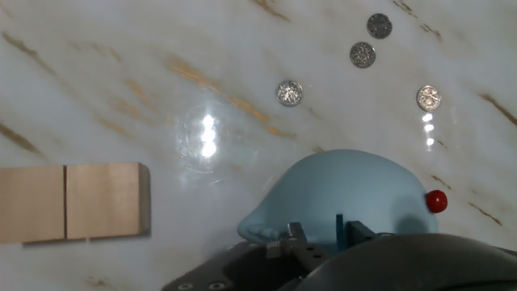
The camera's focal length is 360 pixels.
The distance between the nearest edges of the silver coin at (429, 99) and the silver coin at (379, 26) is 2.3 in.
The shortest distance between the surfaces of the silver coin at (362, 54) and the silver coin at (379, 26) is 0.4 in.
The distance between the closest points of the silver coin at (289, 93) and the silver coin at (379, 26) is 3.4 in.
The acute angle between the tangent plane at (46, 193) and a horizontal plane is 1 degree.
